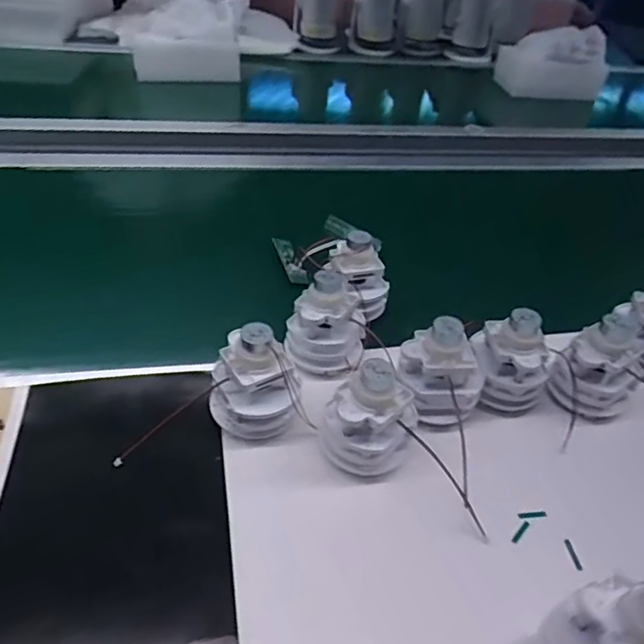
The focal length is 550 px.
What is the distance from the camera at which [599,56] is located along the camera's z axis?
111.5 cm

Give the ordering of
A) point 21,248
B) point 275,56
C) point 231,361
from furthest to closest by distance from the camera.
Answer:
point 275,56 > point 21,248 > point 231,361

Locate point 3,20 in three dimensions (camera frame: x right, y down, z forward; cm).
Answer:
(-70.6, -67.0, 121.0)

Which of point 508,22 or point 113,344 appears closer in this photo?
point 113,344

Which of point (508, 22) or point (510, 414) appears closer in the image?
point (510, 414)

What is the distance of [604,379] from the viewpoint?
0.449 metres

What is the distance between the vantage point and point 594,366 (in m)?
0.447

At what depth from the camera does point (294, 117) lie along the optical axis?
145.2 centimetres

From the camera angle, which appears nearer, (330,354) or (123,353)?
(330,354)

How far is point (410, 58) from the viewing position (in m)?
1.442

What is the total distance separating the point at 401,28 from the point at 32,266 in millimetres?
1024

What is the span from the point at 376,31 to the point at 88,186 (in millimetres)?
792

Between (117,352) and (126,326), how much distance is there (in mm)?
52

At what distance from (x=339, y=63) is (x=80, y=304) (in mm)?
847

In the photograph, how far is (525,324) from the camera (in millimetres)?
434

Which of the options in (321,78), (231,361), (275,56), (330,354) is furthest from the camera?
(321,78)

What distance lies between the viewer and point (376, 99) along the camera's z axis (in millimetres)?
1415

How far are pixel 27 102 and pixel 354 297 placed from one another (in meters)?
1.369

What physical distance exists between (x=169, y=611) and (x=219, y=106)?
1077 millimetres

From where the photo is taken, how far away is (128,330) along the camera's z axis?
42.38 inches

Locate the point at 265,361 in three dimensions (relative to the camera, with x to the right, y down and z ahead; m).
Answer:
(-0.041, 0.029, 0.397)

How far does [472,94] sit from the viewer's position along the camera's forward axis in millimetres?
1509

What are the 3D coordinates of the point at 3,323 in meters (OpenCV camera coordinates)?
(-0.578, 0.003, 0.989)
